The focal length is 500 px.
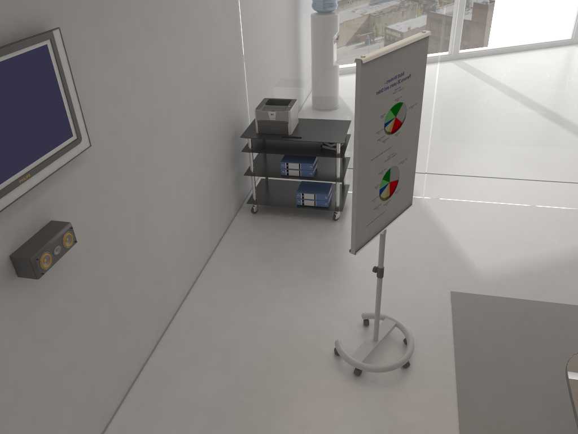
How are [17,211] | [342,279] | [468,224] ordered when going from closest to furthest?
[17,211] → [342,279] → [468,224]

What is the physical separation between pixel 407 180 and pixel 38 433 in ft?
7.89

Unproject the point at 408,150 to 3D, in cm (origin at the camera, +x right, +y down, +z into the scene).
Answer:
(69, -39, 289)

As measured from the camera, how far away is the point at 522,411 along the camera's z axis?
120 inches

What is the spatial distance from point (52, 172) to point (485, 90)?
12.5ft

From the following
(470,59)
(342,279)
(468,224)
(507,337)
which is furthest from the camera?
(468,224)

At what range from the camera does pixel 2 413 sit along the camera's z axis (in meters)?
2.23

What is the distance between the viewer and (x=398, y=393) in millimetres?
3209

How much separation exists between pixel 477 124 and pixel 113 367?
3809 mm

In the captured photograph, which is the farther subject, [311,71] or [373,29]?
[311,71]

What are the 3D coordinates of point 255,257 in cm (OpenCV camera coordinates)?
(-30, 36, 453)

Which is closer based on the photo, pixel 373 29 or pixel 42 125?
pixel 42 125

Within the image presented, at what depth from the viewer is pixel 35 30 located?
223cm

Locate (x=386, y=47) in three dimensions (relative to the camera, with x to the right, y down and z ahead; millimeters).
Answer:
(460, -798, 2364)

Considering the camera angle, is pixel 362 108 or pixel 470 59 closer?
pixel 362 108

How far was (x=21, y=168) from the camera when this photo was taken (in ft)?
7.04

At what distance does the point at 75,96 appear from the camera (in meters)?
2.45

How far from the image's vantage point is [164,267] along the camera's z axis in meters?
3.68

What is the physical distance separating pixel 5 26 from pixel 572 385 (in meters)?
2.96

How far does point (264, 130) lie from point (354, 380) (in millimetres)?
2475

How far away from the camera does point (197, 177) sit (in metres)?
4.14

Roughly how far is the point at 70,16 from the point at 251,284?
2.46 meters

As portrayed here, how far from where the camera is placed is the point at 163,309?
373 cm
